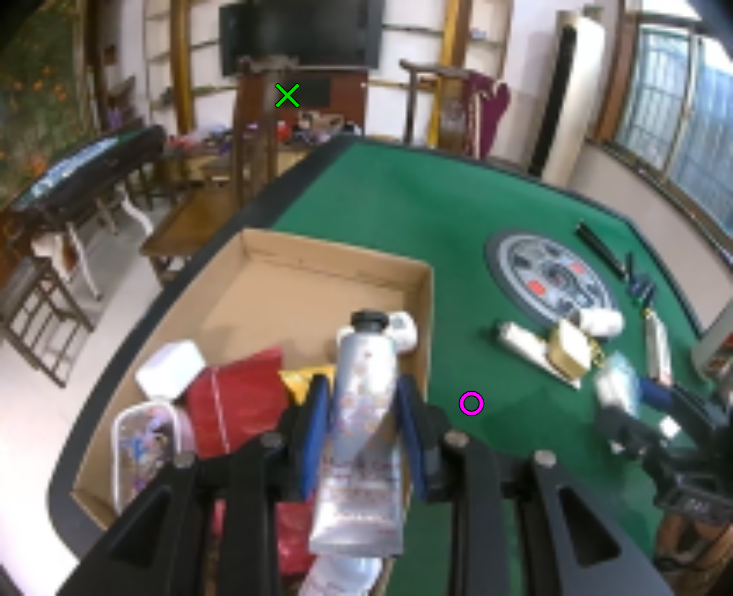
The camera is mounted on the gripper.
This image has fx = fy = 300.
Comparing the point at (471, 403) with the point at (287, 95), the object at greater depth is the point at (287, 95).
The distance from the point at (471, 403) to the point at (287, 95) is 97.7 inches.
